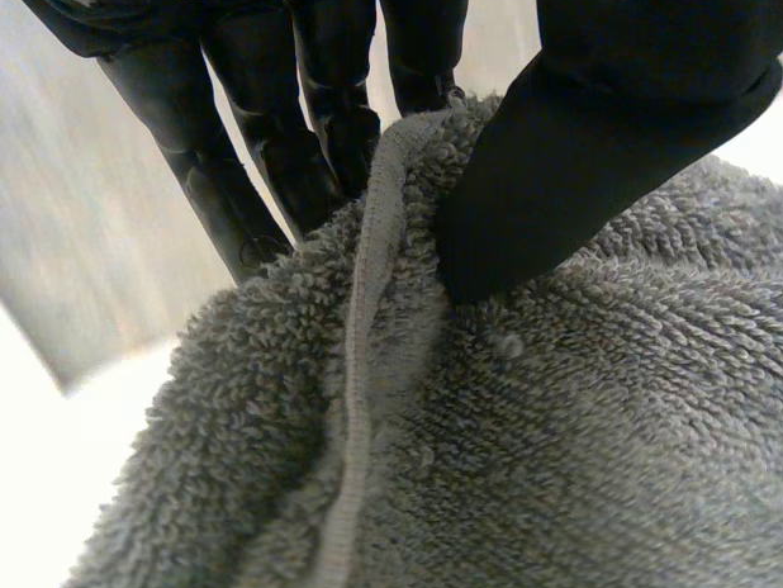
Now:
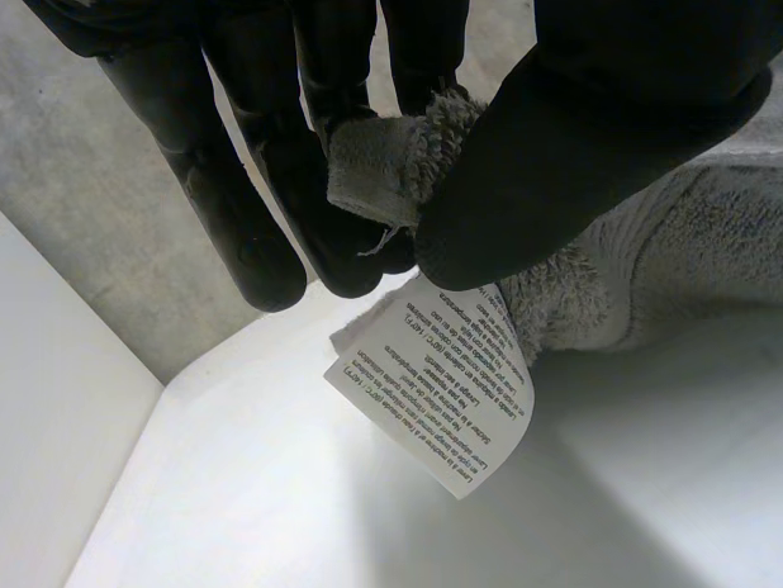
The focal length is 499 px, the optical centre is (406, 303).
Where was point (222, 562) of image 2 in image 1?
out of view
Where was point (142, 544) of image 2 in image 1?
out of view
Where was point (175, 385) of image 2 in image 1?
[76, 397]
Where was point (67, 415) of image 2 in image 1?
out of view
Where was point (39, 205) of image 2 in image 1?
out of view
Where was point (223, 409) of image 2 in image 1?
[116, 446]
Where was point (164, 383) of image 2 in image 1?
[66, 389]
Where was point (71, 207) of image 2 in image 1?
out of view
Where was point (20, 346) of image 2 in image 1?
out of view
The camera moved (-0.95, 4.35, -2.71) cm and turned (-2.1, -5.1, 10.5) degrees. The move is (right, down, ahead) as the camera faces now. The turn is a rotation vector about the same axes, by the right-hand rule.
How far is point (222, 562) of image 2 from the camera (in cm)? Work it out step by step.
Match in image 1: out of view, so can't triangulate
Depth ≈ 27.8 cm
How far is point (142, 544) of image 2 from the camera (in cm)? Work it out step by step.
Match in image 1: out of view, so can't triangulate
Depth ≈ 34.1 cm
